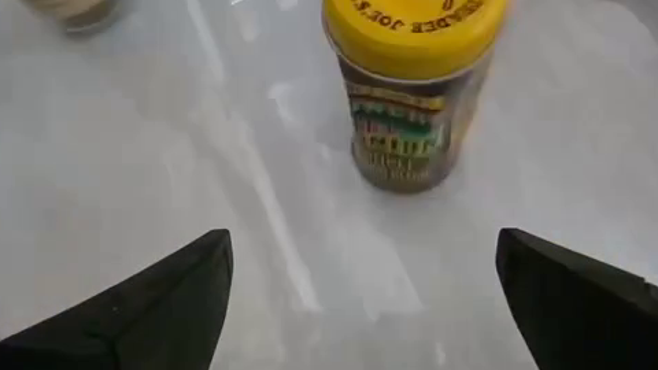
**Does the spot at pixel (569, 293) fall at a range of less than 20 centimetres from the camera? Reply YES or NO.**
YES

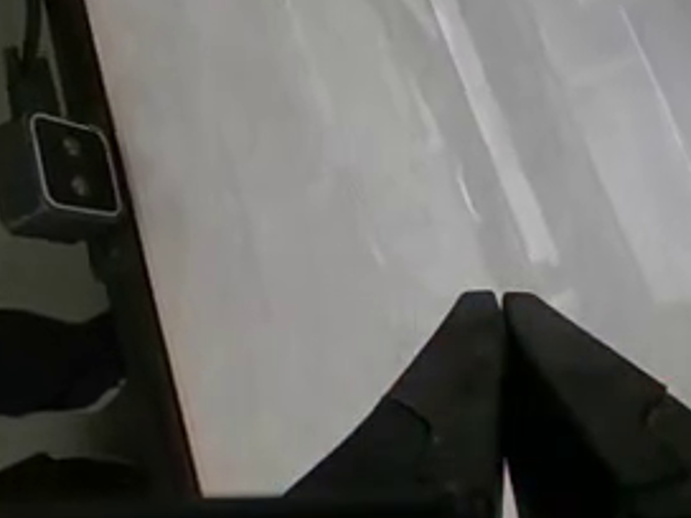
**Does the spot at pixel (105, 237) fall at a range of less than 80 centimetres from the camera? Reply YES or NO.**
YES

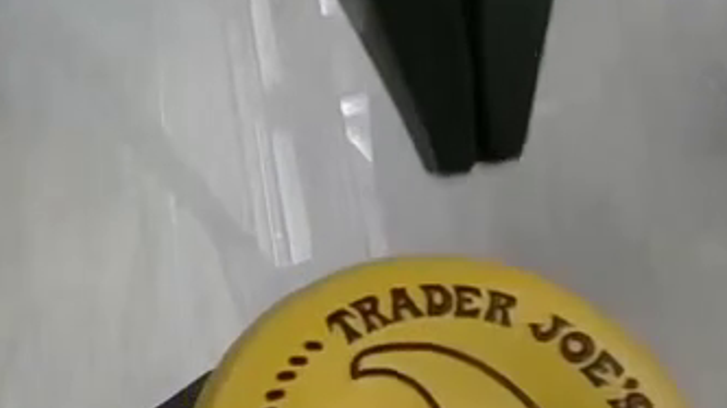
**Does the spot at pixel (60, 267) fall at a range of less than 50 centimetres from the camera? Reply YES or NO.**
YES

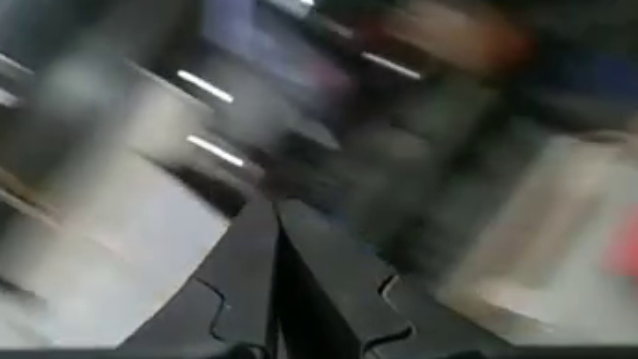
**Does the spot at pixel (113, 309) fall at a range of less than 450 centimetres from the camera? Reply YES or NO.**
YES

